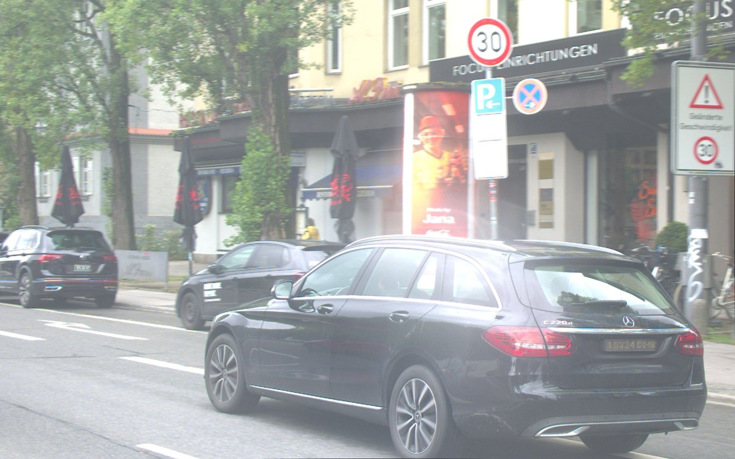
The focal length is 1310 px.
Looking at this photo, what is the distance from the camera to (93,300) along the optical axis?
28909 mm

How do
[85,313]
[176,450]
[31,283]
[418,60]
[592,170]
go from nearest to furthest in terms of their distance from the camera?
[176,450] → [85,313] → [31,283] → [592,170] → [418,60]

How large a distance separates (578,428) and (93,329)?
13689 millimetres

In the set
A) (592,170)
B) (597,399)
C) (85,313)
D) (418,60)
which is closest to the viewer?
(597,399)

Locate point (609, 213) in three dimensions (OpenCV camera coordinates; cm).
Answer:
(568, -27, 3045)

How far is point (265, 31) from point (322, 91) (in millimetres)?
9593

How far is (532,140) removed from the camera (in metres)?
31.4

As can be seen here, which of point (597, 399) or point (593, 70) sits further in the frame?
point (593, 70)

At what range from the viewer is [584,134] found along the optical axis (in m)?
29.7

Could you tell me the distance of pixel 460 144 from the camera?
24.1 metres

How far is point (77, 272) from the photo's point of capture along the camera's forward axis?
1016 inches

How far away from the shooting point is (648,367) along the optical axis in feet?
23.1

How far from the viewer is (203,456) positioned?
865 centimetres

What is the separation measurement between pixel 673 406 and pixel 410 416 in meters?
1.77

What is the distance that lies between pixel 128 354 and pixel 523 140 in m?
17.5

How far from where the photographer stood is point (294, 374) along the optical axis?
9907mm

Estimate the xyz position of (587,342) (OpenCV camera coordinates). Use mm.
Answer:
(1238, 651, 7290)

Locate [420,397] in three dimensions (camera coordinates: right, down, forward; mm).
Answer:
(351, 1098, 8389)

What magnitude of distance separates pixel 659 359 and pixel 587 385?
1.63 feet

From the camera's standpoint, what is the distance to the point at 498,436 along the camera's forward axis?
759cm

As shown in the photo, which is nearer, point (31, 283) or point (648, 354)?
point (648, 354)

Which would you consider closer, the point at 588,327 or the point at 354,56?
the point at 588,327

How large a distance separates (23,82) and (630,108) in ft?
58.5
